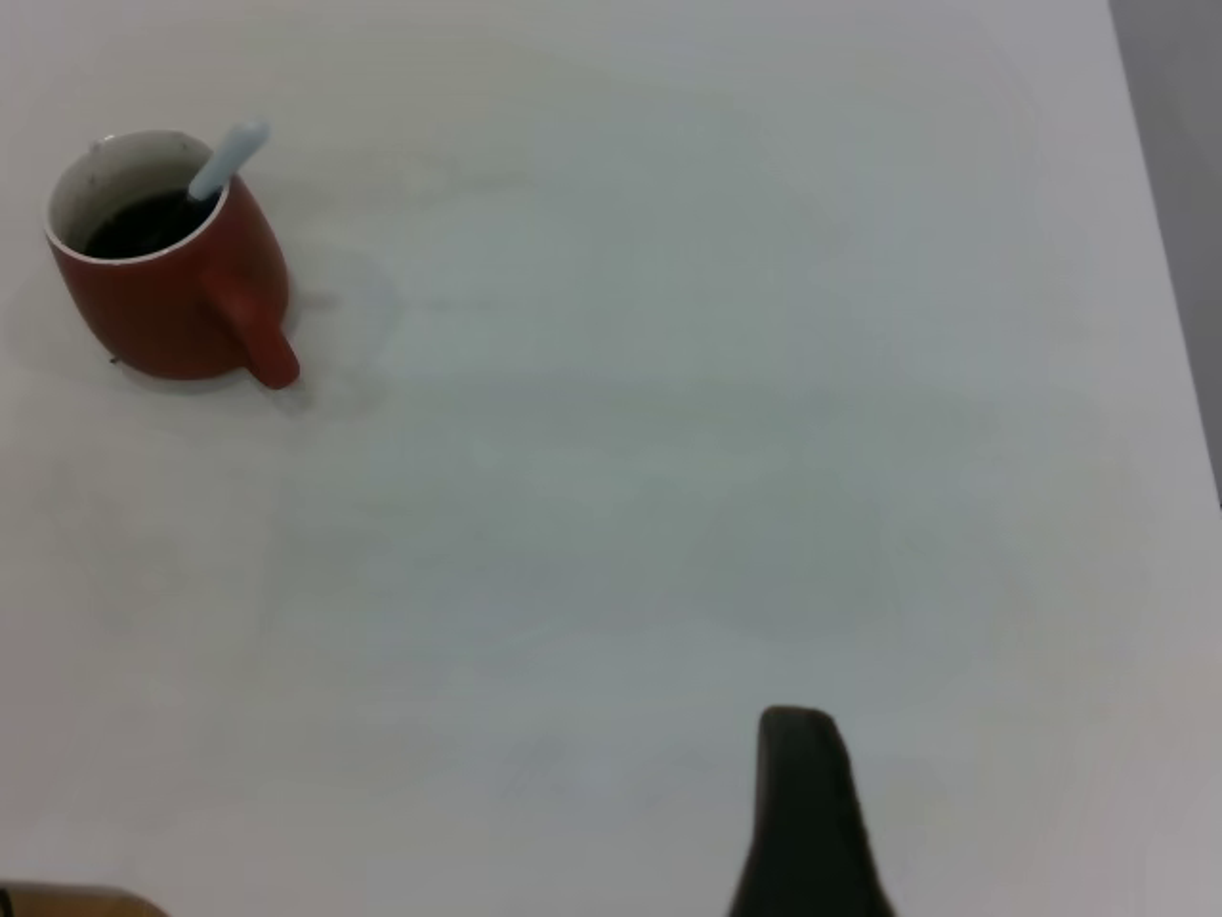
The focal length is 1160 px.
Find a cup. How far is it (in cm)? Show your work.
Pixel: (193, 310)
Endpoints: (84, 317), (269, 224)
Apparent size = √((269 - 84)² + (317 - 224)²) = 207 px
Physical size ≈ 8.5 cm
Depth = focal length × physical size / apparent size = 1160 × 8.5 / 207 = 47.6 cm
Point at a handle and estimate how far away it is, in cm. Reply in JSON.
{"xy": [273, 363], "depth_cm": 50.8}
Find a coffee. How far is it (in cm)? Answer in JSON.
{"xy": [159, 220], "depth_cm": 48.3}
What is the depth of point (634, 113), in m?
0.640
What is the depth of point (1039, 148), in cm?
62.9
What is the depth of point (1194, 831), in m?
0.457
